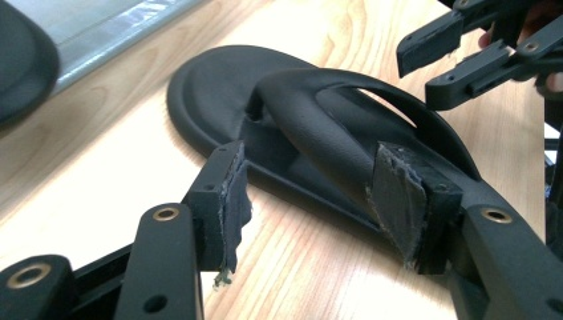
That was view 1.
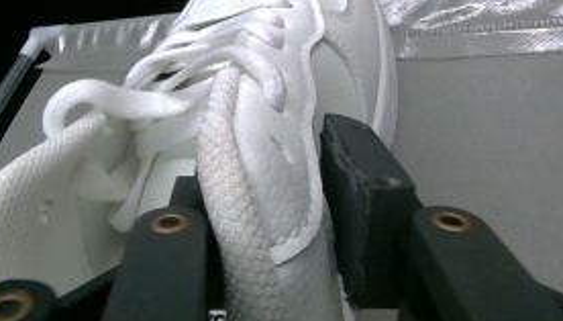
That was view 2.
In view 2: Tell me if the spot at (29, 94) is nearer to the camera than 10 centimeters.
No

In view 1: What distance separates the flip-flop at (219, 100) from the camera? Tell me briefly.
19.9 centimeters from the camera.

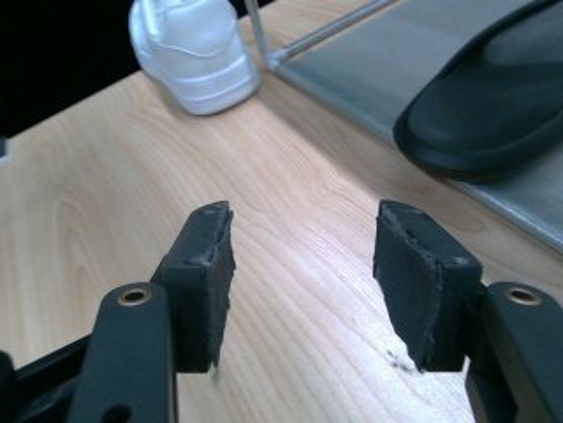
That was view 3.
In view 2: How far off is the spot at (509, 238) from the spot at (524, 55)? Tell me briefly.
7.8 centimeters

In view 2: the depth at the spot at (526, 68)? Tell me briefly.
Roughly 18.2 centimeters.

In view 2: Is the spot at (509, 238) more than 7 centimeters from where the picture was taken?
Yes

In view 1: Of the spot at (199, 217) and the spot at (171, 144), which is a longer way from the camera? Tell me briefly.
I think the spot at (171, 144).

